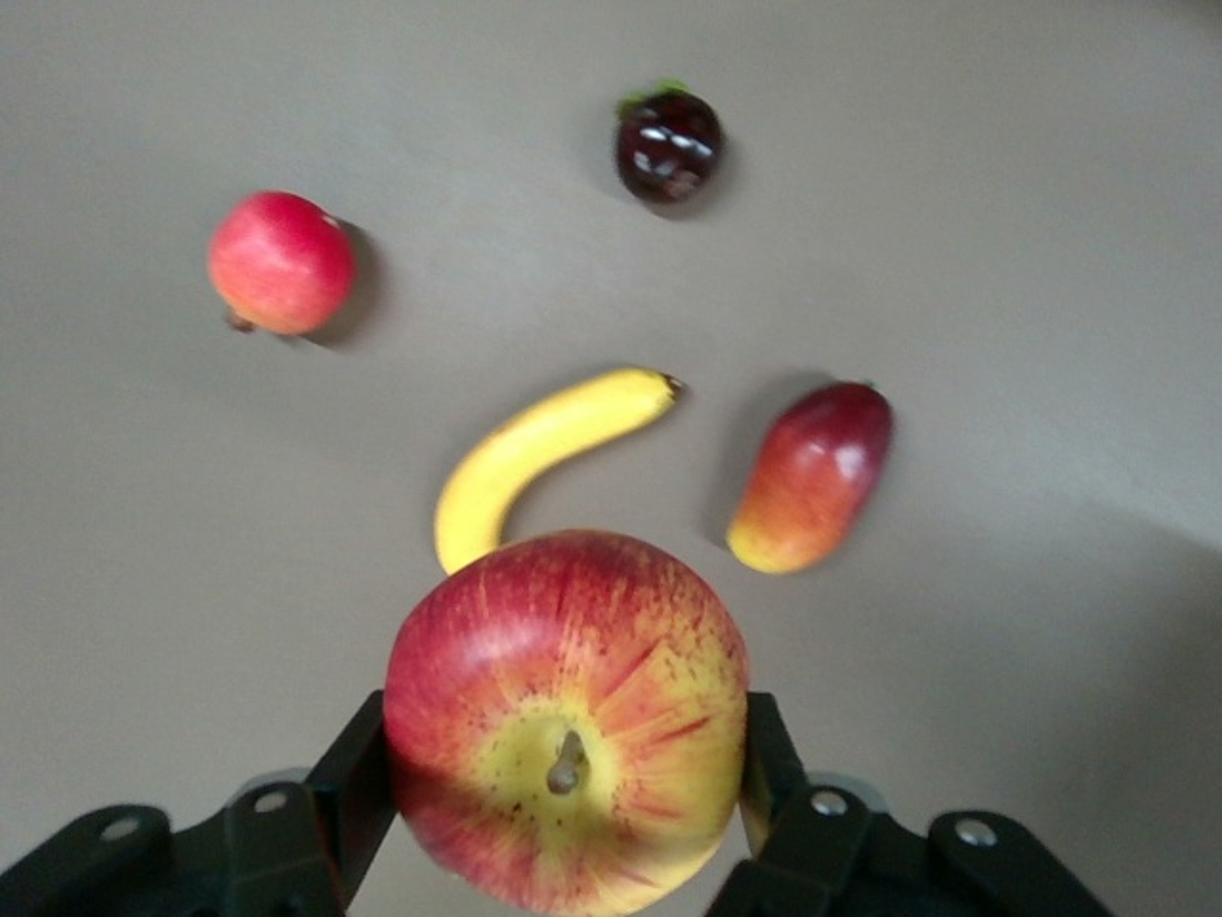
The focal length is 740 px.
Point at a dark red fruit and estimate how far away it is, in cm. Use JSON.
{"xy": [669, 142], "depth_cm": 39.1}
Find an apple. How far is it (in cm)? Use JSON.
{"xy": [566, 696], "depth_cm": 12.7}
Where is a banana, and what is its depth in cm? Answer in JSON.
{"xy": [608, 405], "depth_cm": 42.5}
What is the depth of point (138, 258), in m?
0.484
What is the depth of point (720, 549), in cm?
46.7
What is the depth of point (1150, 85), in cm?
40.4
